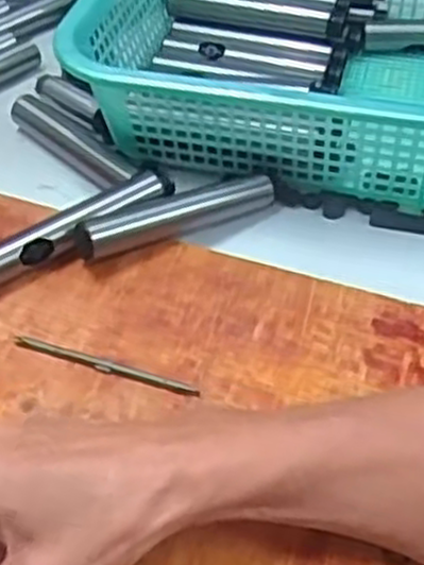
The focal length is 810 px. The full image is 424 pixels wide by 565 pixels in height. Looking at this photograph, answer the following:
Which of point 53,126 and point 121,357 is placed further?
point 53,126

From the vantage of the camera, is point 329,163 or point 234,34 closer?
point 329,163

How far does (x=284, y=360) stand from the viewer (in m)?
0.475

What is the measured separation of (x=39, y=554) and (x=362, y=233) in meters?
0.332

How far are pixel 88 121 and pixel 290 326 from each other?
25.0 centimetres

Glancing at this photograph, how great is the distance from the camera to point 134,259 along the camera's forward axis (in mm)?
530

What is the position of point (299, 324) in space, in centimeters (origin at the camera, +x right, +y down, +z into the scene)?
(5.1, 2.5, 49.0)

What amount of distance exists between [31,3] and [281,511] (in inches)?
22.26

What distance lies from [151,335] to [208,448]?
14.6 cm

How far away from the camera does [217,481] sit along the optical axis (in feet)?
1.137

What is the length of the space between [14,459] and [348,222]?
31.8cm

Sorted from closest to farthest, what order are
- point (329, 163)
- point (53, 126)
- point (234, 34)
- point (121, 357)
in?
1. point (121, 357)
2. point (329, 163)
3. point (53, 126)
4. point (234, 34)

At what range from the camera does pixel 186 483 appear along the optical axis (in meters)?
0.343

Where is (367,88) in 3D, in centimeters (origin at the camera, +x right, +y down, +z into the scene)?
(12.4, -15.6, 66.1)

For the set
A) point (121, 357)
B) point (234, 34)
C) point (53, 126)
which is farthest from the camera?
point (234, 34)

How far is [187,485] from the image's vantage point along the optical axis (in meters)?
0.343

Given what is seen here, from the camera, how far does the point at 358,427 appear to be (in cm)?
36.6

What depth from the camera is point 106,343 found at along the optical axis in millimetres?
482

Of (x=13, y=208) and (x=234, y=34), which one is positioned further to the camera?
(x=234, y=34)

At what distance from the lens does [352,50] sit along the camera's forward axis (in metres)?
0.675

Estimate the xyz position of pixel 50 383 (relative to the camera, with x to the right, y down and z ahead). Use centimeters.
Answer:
(-9.3, 5.8, 46.5)

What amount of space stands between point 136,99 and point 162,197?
0.075 meters

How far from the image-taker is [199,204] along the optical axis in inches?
21.46
